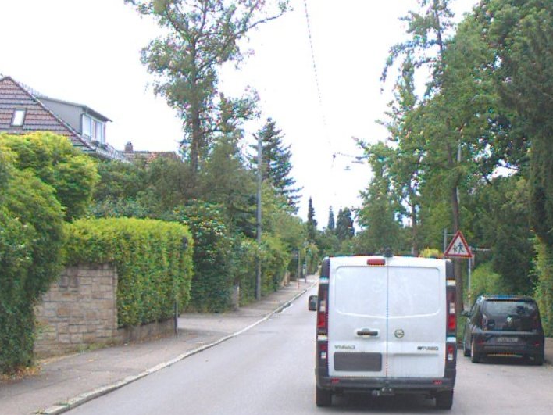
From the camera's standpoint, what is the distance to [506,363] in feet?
86.0

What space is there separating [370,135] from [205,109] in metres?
8.83

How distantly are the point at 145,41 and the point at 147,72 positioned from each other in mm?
1231

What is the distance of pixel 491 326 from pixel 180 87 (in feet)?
98.6

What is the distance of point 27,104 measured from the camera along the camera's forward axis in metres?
67.0

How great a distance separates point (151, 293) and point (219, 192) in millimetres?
26224

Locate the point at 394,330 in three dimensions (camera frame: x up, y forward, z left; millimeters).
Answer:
(-1448, 15545, -1466)

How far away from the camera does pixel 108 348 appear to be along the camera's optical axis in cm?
2941

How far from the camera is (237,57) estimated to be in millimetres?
58791

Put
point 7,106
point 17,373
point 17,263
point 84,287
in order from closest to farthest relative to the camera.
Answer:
point 17,263 < point 17,373 < point 84,287 < point 7,106

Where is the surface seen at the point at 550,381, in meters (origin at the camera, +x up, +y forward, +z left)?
(-2.88, 21.68, -4.80)

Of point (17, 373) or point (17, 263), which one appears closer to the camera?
point (17, 263)

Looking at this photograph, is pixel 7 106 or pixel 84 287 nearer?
pixel 84 287

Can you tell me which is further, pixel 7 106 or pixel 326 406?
pixel 7 106

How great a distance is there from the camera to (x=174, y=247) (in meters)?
37.9

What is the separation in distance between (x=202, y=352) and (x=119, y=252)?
3.13 m

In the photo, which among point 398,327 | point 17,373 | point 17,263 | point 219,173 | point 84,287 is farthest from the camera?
point 219,173

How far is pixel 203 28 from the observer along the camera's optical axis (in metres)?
55.2

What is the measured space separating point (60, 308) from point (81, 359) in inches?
173

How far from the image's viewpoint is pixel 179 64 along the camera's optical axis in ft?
180

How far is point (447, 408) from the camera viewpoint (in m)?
16.1

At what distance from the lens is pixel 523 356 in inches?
1139

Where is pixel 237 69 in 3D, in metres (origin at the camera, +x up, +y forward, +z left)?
(6.14, 60.38, 1.83)
